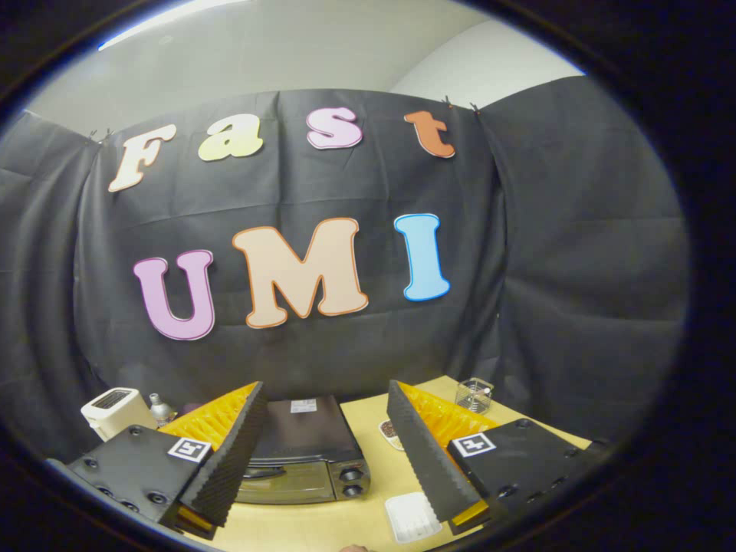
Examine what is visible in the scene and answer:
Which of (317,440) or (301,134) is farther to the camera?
(301,134)

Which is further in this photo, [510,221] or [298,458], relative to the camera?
[510,221]

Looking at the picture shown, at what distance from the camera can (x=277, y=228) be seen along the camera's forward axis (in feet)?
2.237

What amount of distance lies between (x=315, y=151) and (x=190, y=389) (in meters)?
1.009

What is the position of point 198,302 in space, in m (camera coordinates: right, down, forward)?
(-0.491, 0.086, 0.612)

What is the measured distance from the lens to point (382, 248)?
0.779 meters

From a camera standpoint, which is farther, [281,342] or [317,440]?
[281,342]

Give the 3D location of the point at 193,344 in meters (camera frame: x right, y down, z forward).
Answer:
(-0.526, 0.241, 0.606)

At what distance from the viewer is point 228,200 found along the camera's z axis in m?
0.641

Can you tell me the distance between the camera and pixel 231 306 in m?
0.644

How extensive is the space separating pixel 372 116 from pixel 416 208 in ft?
1.519

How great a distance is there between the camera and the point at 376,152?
2.557ft

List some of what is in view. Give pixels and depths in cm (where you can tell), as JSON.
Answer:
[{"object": "white appliance", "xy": [114, 411]}, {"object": "toaster oven", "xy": [303, 452], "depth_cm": 26.1}, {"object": "wooden table", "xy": [325, 529]}, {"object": "small white tray", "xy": [412, 517]}, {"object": "clear glass container", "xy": [474, 394]}]

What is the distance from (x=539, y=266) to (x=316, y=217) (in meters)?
0.825

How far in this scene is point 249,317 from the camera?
654 mm

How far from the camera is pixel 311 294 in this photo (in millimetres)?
706

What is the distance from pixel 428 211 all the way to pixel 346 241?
12.83 inches

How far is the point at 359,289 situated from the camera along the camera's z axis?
0.754 meters
